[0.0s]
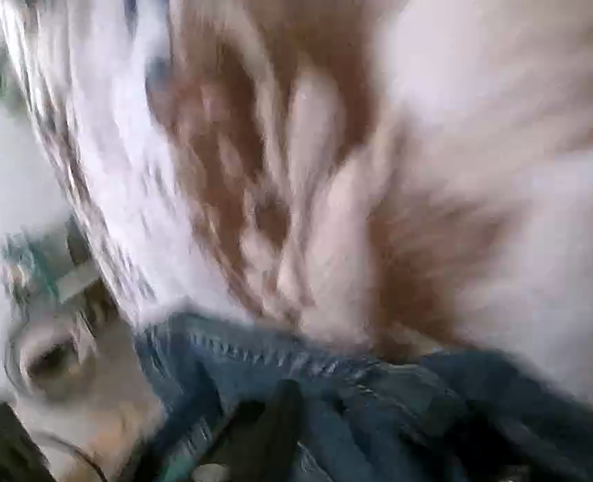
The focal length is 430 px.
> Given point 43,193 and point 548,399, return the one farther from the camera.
point 43,193
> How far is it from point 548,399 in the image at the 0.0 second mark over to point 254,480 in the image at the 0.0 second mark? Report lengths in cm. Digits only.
7.0
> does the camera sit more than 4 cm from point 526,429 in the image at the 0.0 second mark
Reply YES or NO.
YES.
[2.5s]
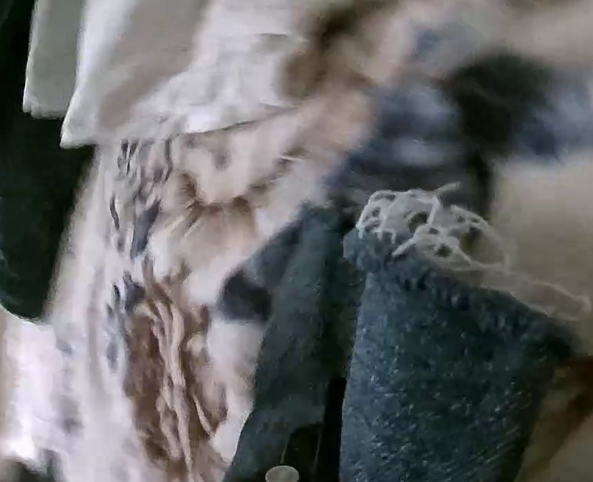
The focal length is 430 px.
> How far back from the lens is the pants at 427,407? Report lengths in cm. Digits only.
6.1
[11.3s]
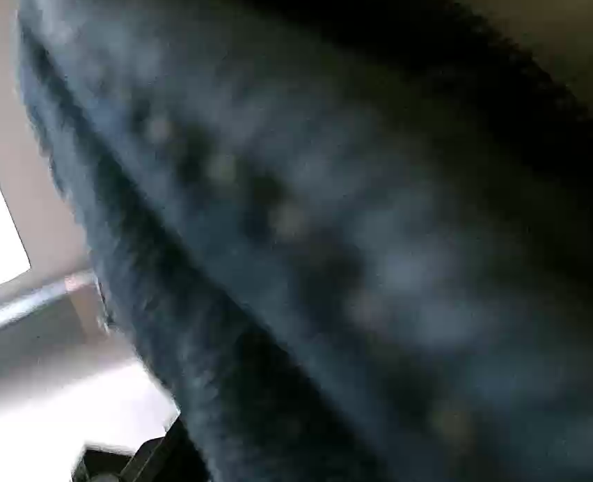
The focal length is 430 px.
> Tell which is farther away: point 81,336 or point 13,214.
point 81,336
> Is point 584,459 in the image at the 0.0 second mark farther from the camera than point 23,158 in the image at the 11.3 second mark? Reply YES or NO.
NO.
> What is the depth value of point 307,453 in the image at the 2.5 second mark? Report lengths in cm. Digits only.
8.4
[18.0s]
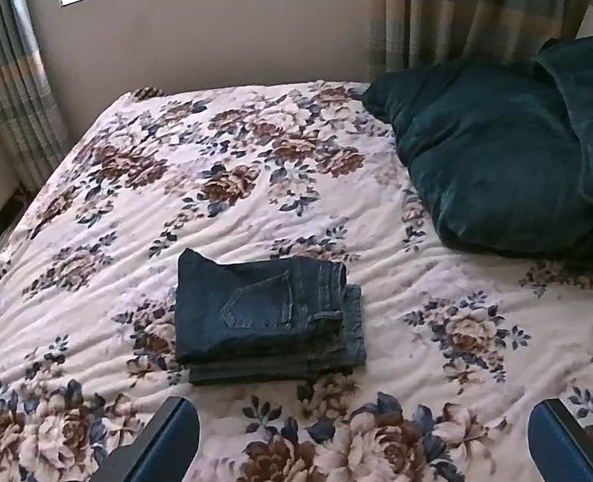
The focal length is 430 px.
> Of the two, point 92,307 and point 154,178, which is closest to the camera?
point 92,307
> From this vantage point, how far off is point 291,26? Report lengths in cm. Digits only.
167.9
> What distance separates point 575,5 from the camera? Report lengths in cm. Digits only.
128.3
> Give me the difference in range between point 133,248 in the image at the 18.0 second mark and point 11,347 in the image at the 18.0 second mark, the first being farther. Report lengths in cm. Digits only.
19.2
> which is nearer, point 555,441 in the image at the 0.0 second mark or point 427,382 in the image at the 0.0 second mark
point 555,441 in the image at the 0.0 second mark
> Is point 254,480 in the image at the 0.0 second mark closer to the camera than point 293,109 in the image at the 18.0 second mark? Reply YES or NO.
YES.
